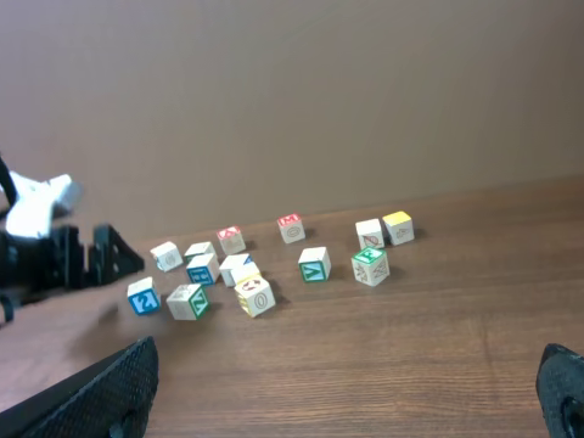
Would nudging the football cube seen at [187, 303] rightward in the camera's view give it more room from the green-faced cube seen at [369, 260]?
no
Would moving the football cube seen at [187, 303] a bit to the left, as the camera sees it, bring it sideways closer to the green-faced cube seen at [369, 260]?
no
